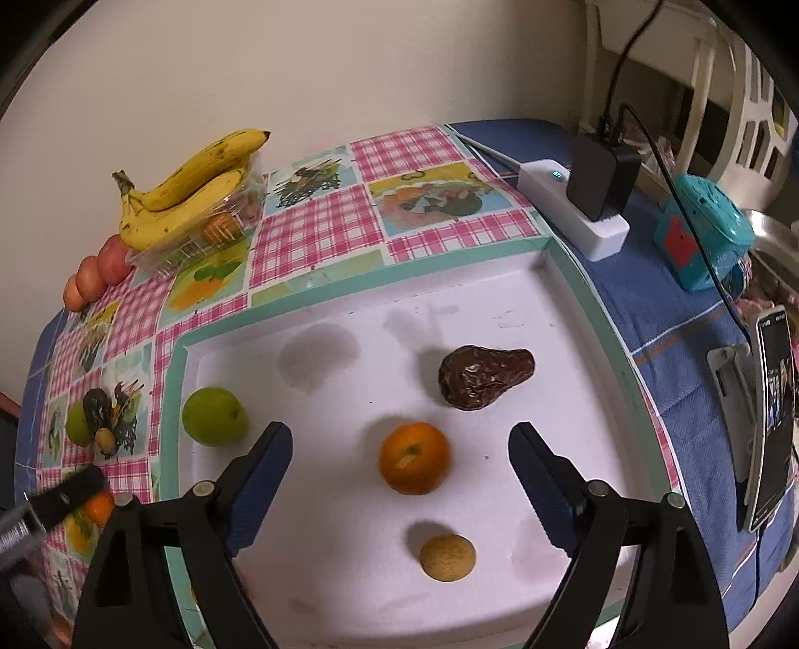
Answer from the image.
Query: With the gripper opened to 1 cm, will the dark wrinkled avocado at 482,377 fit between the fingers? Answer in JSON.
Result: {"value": false}
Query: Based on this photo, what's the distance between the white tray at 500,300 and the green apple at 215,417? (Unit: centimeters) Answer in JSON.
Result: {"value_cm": 19.4}
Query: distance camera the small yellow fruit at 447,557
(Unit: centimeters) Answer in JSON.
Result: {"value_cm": 11.3}
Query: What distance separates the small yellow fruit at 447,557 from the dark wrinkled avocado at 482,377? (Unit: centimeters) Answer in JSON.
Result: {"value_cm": 8.7}
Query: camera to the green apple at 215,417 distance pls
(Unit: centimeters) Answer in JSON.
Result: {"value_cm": 15.4}
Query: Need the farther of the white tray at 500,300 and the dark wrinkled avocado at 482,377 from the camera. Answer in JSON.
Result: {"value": "white tray"}
